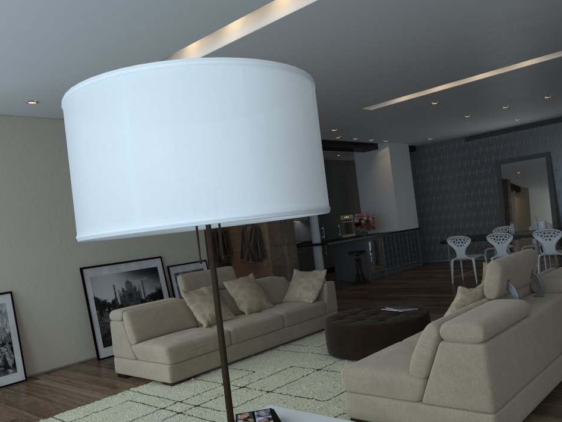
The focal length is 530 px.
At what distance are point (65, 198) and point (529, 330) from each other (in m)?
5.39

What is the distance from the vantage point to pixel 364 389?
3326mm

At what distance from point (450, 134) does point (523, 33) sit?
6950 mm

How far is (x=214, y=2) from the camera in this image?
12.5ft

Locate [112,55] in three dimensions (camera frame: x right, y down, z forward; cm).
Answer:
(-147, -135, 462)

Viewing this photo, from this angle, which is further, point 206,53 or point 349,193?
point 349,193

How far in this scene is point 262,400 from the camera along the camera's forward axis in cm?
408

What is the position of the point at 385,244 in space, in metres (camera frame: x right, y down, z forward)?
(2.35, 0.77, 11.87)

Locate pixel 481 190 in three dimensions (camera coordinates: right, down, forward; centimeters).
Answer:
(482, -49, 1262)

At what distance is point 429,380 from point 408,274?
341 inches

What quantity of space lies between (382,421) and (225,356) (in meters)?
2.12

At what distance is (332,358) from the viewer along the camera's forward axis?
508 cm

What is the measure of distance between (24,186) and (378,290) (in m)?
6.01

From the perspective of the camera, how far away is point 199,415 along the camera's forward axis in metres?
3.90

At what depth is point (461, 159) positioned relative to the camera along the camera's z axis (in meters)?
12.9

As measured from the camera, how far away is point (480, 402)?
281 cm

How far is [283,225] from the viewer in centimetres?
933

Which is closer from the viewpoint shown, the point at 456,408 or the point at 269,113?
the point at 269,113

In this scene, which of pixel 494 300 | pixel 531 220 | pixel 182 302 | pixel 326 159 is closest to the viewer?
pixel 494 300

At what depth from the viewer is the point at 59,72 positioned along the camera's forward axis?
4918 millimetres

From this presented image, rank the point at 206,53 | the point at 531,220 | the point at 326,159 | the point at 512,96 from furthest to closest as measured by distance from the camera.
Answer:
the point at 326,159
the point at 531,220
the point at 512,96
the point at 206,53

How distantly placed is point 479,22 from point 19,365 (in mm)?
5878

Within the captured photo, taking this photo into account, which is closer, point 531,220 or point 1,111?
point 1,111
